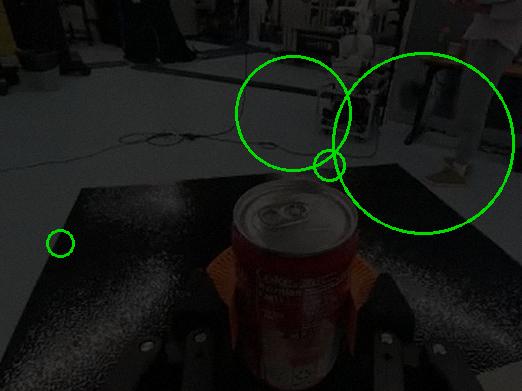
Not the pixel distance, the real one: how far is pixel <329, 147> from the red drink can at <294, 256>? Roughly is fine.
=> 2.6 m
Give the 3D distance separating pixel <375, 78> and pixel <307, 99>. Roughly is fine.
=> 1.2 m
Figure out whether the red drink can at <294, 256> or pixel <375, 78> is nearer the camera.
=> the red drink can at <294, 256>
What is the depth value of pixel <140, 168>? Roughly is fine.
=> 2.2 m
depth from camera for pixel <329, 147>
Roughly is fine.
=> 2.6 m
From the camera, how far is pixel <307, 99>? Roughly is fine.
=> 3.8 m
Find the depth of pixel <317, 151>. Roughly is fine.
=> 2.6 m
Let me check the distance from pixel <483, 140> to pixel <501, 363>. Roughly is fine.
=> 3.4 m
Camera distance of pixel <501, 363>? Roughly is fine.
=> 0.2 m
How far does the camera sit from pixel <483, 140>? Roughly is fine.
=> 2.9 m
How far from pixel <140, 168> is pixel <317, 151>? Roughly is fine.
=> 1.3 m
